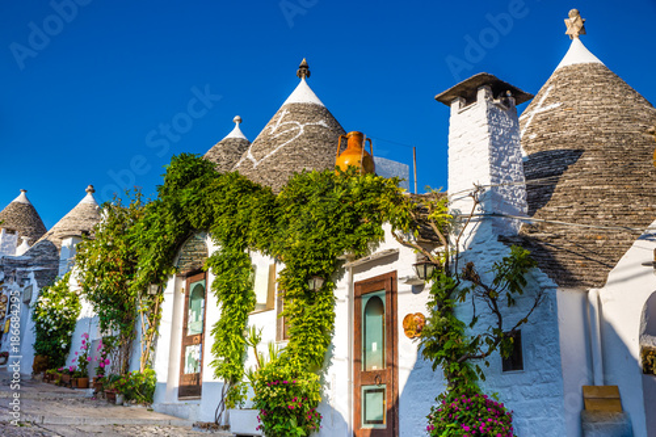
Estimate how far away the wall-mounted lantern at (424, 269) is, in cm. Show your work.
Opposite edges: (413, 265), (435, 265)
Real size ≈ 26.9 cm
Apparent size = 435 − 413 = 22 px
Focal length ≈ 650 px
Depth = focal length × real size / apparent size = 650 × 26.9 / 22 = 794.8 cm
